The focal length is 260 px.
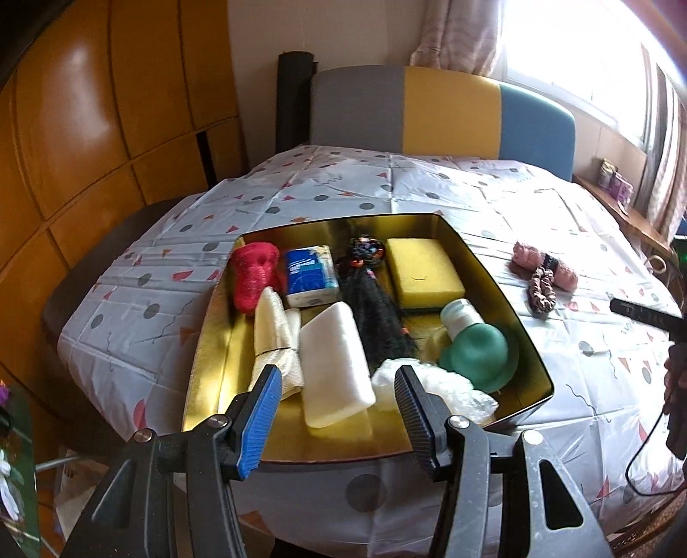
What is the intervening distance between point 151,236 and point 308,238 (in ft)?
1.366

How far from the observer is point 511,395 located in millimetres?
194

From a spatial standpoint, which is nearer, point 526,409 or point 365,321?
point 526,409

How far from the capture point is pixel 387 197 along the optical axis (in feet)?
1.622

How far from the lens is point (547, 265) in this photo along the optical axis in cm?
30.1

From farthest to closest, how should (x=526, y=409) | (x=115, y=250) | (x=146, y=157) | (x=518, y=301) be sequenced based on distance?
(x=146, y=157), (x=115, y=250), (x=518, y=301), (x=526, y=409)

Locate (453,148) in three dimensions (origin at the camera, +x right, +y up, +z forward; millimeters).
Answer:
(437, 571, 807)

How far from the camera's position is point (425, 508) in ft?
0.469

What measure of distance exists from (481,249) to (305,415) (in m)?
0.348

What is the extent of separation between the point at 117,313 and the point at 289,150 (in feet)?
2.566

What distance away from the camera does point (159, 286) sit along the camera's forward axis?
347mm

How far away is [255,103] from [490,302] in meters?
1.503

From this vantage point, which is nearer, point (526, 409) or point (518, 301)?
point (526, 409)

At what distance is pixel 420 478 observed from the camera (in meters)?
0.160

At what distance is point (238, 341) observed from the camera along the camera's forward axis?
0.870 feet

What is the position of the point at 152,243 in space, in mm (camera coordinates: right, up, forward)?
(-395, 121, 454)

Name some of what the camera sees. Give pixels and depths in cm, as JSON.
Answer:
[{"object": "gold tray", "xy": [478, 280], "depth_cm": 25.4}]

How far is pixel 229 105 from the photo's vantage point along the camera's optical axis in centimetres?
103.2
